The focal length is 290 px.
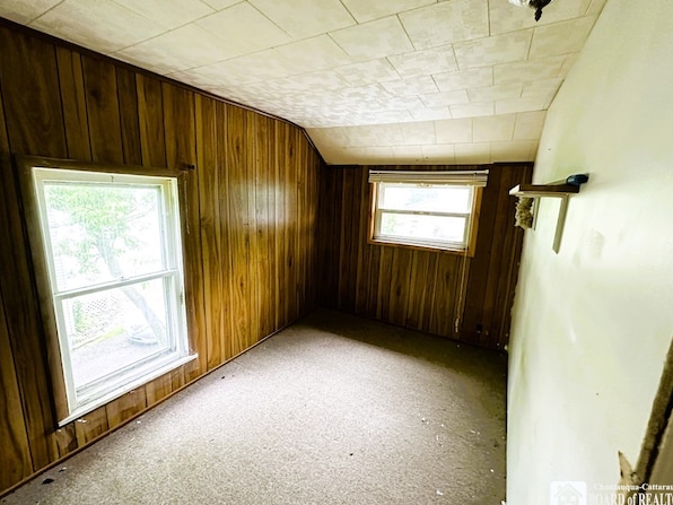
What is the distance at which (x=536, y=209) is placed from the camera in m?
2.00

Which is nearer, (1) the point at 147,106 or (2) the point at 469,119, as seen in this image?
(1) the point at 147,106

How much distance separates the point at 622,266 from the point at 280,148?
2.77 metres

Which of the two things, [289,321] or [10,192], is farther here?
[289,321]

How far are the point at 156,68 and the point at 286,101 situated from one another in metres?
0.89

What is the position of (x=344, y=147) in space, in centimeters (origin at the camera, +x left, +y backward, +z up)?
(-9, -325, 120)

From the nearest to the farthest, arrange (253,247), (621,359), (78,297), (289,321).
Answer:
1. (621,359)
2. (78,297)
3. (253,247)
4. (289,321)

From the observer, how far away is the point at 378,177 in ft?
11.2

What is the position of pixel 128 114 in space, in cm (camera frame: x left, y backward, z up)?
(125, -169, 83)

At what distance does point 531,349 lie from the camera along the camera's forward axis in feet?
5.24

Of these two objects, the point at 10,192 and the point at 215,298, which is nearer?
the point at 10,192

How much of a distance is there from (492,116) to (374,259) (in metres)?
1.99

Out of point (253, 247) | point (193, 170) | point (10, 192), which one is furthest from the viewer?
point (253, 247)

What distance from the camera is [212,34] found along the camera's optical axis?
1.30 meters

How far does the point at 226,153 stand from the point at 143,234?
88 centimetres

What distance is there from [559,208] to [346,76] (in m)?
1.34

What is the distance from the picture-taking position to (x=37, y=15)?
1191 millimetres

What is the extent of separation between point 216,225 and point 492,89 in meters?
2.20

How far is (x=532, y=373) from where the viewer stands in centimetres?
146

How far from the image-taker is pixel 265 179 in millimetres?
2763

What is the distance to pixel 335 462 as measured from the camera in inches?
69.8

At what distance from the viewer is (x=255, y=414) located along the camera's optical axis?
83.6 inches

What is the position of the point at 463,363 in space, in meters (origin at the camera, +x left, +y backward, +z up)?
(-1.27, -2.92, -1.10)
